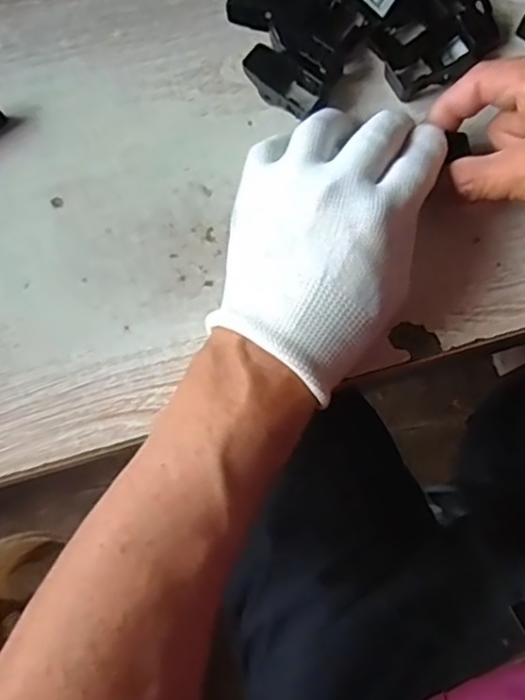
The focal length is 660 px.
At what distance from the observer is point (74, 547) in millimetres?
290

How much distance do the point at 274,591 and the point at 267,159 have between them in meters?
0.309

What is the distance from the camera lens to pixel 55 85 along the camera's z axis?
15.00 inches

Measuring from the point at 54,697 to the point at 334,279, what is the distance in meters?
0.195

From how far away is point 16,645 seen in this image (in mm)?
277

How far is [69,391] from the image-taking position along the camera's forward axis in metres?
0.351

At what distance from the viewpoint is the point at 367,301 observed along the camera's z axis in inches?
11.74

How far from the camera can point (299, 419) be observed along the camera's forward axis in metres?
0.303

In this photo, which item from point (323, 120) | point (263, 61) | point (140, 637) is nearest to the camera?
point (140, 637)

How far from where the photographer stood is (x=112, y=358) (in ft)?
1.160

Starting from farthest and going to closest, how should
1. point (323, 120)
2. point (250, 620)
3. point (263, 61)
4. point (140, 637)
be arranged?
point (250, 620)
point (263, 61)
point (323, 120)
point (140, 637)

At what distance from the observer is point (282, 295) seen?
0.982 feet

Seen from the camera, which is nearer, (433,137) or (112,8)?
(433,137)

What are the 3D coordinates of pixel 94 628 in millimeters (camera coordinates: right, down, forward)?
(-64, 107, 267)

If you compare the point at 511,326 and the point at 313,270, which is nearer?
the point at 313,270

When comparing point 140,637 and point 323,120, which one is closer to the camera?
point 140,637

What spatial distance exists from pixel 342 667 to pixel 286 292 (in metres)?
0.257

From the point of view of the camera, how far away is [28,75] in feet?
1.254

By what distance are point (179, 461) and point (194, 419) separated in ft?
0.064

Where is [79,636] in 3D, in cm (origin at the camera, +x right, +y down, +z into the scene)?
(-6.9, 10.9, 26.6)

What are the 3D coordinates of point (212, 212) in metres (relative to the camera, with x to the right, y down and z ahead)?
(-0.028, -0.077, 0.364)

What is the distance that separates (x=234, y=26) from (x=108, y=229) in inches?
5.69

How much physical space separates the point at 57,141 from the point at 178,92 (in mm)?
75
